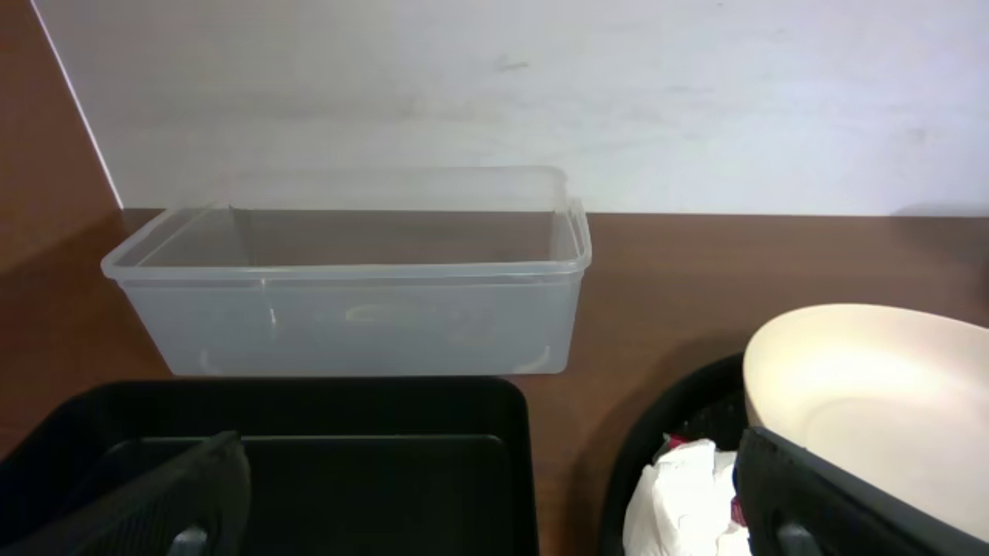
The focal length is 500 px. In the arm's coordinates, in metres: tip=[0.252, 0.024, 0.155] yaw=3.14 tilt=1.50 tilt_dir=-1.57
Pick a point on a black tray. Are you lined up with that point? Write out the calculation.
Black tray: pixel (390, 457)
Going straight down, the gripper lands: below the picture
Error right in the picture ≈ -0.065 m
Error up in the picture ≈ 0.138 m
Picture right, in the arm's axes = (cos(yaw), sin(yaw)) = (cos(3.14), sin(3.14)) = (-1.000, 0.002)
Picture up, in the arm's axes = (-sin(yaw), cos(yaw)) = (-0.002, -1.000)
Move = error right × picture right + error up × picture up = -0.065 × (-1.000, 0.002) + 0.138 × (-0.002, -1.000) = (0.065, -0.138) m
Target = tip + move = (0.252, 0.024) + (0.065, -0.138) = (0.317, -0.114) m
Length of the move = √(0.065² + (-0.138)²) = 0.153 m
Lined up (within 0.02 m)? 0.153 ≥ 0.02, so no
